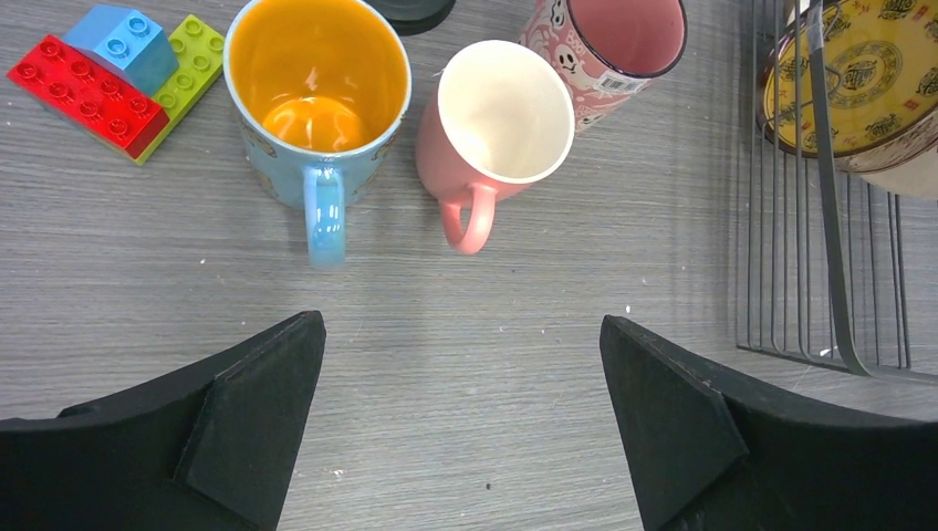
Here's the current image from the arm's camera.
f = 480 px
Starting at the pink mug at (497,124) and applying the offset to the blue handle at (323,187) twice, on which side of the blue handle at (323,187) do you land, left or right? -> left
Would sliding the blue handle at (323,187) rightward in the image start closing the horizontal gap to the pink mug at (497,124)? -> yes
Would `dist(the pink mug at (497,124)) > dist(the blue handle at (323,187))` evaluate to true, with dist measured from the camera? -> yes
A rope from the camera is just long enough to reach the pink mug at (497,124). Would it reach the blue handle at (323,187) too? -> yes
